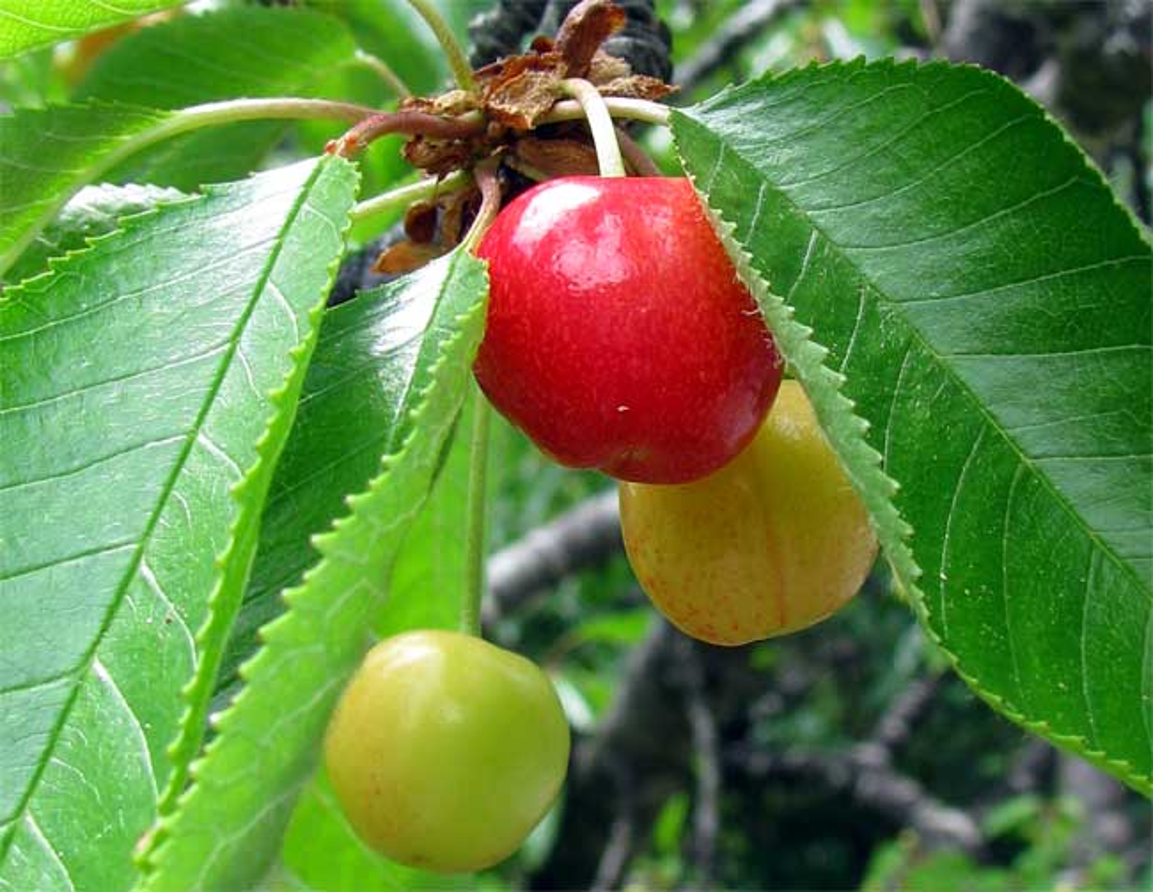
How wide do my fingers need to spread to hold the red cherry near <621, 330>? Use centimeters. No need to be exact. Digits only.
2
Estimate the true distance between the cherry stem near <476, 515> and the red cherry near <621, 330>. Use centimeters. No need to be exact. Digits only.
3
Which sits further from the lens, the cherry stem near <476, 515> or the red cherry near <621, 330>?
cherry stem
